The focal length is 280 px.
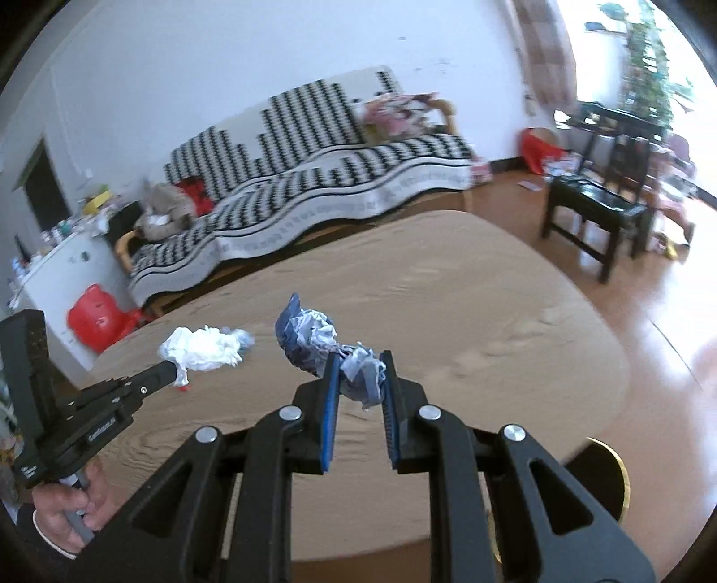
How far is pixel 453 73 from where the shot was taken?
4.441 feet

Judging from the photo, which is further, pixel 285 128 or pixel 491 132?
pixel 491 132

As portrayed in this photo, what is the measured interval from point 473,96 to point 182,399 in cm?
223.2

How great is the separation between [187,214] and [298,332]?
1.279m

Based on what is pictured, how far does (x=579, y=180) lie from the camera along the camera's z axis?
88.8 cm

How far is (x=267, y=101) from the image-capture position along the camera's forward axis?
122.7 centimetres

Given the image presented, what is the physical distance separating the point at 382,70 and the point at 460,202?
0.937 m

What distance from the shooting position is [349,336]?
1.215 ft

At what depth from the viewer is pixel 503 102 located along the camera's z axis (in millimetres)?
1498

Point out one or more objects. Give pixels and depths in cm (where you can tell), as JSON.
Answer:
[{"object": "dark stool", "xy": [596, 215]}, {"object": "black-and-white striped blanket", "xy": [314, 180], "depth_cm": 99.7}, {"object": "blue-and-white paper wad", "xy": [323, 343], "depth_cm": 16.0}]

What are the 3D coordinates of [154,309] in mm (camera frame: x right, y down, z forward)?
(-1074, 78, 1140)

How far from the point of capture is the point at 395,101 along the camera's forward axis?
3.479ft

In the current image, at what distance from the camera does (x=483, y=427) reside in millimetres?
223

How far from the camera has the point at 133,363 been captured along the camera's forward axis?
1.585 feet

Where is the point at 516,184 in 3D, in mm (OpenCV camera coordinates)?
(1108, -779, 1610)

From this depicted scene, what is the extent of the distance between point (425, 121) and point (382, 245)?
3.027ft

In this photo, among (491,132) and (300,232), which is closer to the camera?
(300,232)

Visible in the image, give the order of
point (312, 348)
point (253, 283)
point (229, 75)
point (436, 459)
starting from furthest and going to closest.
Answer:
point (229, 75), point (253, 283), point (312, 348), point (436, 459)
